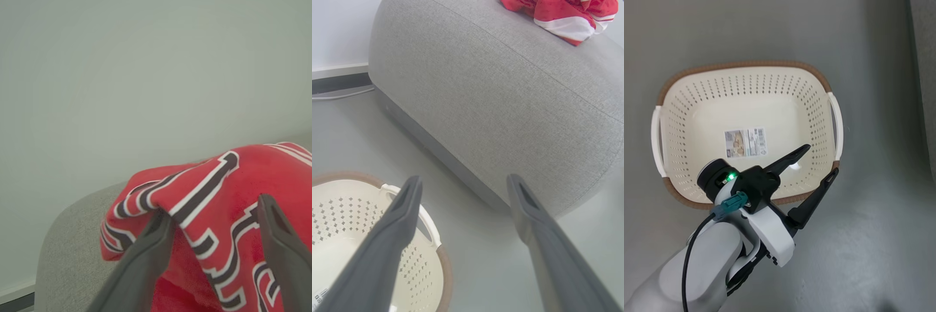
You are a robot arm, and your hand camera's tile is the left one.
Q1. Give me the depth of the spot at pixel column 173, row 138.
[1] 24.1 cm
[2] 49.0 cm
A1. [2] 49.0 cm

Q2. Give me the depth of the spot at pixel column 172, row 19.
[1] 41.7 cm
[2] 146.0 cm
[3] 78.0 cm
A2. [1] 41.7 cm

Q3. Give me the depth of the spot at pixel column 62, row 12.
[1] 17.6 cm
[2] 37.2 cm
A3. [2] 37.2 cm

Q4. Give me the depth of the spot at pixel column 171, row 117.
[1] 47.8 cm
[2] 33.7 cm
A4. [1] 47.8 cm

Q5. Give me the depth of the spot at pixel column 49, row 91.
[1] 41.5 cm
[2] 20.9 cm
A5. [1] 41.5 cm

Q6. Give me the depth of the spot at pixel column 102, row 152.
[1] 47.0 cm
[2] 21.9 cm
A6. [1] 47.0 cm

